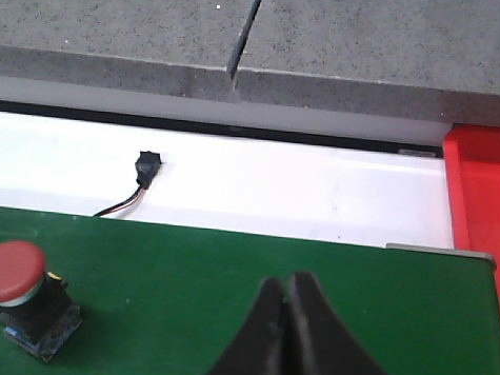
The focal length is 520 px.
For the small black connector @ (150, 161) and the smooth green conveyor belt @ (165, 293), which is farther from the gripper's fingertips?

small black connector

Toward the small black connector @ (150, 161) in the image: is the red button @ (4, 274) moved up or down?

up

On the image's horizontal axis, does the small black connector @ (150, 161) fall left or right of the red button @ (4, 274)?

right

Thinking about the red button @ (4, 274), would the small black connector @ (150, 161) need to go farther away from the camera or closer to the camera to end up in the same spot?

closer

